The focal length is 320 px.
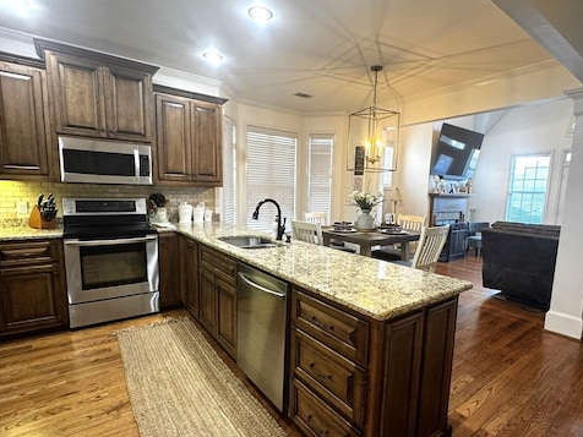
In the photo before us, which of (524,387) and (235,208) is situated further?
(235,208)

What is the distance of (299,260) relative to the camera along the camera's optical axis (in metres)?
2.09

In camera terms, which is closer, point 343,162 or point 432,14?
point 432,14

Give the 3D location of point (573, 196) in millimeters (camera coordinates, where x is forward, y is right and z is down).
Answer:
(2863, 2690, -207)

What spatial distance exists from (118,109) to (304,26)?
6.31 feet

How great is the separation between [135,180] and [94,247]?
2.47 feet

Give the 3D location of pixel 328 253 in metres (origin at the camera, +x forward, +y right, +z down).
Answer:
(2.34, 0.28, 0.27)

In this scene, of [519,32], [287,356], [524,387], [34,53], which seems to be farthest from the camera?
[34,53]

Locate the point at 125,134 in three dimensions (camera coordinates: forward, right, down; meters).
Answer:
(3.32, -1.61, -0.82)

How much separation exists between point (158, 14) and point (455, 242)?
627 centimetres

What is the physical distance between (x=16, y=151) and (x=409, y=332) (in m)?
3.46

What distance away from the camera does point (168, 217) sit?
4.01m

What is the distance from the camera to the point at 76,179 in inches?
123

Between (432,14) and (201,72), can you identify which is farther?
(201,72)

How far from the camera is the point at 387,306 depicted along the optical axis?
4.09 feet

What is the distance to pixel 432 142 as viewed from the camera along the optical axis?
602 centimetres

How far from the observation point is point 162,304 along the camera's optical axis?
3442 millimetres

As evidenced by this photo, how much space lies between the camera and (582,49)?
211 cm

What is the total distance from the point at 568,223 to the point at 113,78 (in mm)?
4564

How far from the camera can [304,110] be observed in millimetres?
5656

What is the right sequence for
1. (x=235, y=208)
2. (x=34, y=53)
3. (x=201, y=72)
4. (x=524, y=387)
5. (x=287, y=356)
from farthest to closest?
(x=235, y=208), (x=201, y=72), (x=34, y=53), (x=524, y=387), (x=287, y=356)

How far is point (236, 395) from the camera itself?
6.88ft

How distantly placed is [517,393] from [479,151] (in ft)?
22.2
